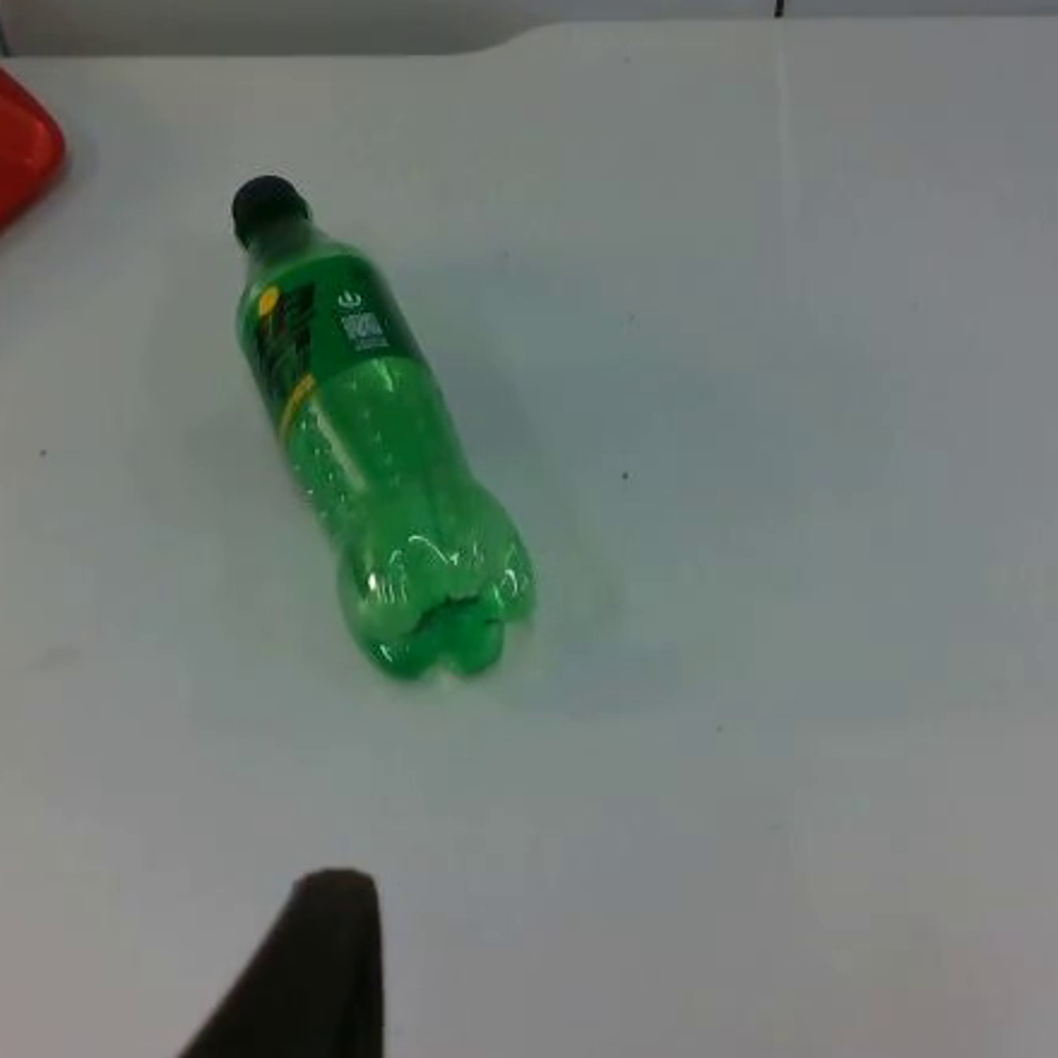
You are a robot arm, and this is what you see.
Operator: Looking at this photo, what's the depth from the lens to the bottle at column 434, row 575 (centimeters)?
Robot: 44.8cm
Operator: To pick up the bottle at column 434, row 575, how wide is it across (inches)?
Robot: 2.2in
